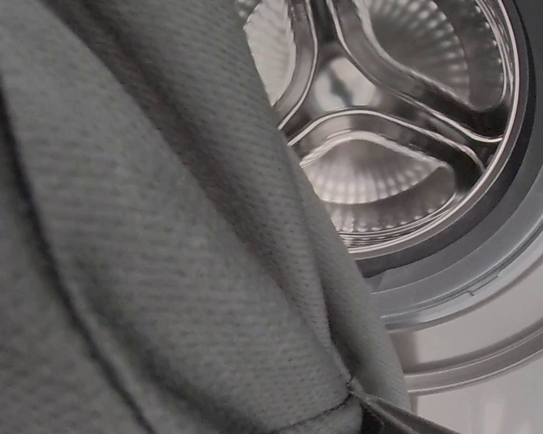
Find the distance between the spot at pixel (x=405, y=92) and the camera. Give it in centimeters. 36.2
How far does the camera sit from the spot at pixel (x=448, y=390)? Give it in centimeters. 15.9
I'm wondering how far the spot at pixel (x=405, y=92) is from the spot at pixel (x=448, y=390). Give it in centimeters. 35.4
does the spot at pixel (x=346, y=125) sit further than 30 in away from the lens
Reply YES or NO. NO
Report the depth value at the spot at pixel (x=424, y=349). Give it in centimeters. 16.9
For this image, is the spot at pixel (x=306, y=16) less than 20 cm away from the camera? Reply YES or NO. NO
